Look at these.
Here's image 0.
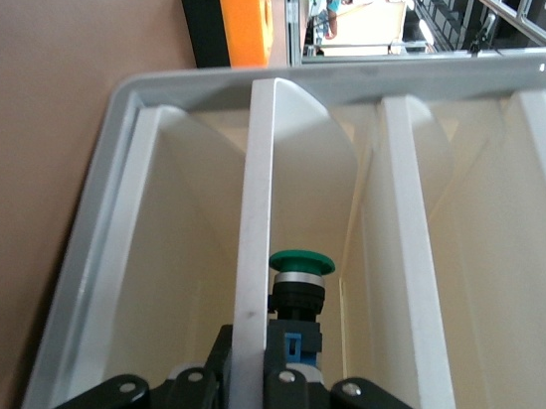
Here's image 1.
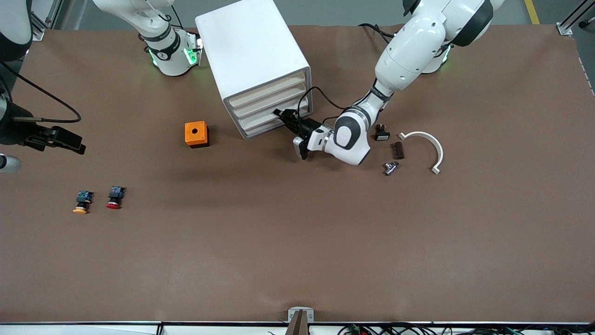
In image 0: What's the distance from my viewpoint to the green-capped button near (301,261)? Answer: Roughly 21.7 cm from the viewpoint.
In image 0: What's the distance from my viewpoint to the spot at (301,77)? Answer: Around 20.7 cm.
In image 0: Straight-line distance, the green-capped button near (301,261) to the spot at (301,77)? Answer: 10.0 cm or so.
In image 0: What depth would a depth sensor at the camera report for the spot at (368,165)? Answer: The camera is 24.2 cm from the spot at (368,165).
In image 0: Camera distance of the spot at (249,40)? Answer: It's 34.2 cm away.
